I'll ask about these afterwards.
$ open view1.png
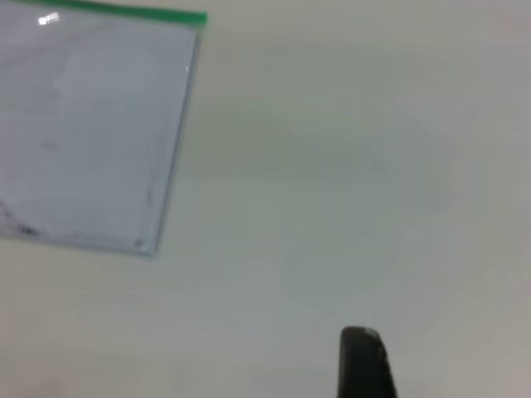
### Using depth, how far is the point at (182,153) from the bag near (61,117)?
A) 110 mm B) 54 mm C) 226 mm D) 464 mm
A

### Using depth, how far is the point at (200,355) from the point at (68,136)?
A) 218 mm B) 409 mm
A

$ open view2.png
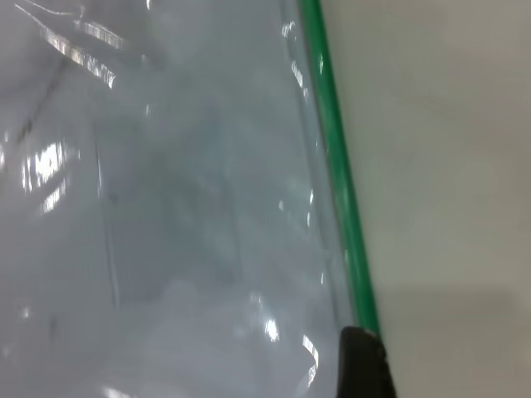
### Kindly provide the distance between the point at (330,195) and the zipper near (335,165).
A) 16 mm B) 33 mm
A

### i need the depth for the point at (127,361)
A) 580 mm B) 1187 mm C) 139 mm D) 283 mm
D

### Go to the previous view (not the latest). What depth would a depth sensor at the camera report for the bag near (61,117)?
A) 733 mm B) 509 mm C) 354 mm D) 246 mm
B

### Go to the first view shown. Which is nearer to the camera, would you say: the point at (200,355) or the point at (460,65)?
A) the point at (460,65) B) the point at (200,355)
B

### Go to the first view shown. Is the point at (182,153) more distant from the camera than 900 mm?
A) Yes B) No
B

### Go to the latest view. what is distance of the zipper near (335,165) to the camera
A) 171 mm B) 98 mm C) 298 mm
C

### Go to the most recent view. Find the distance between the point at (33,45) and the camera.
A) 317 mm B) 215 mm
A

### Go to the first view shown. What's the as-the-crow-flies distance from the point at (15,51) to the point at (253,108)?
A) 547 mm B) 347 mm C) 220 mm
C

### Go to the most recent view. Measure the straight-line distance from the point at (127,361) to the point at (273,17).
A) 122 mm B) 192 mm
B

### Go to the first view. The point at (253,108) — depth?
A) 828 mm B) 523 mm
B

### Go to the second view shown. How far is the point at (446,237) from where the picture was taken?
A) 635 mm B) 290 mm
B

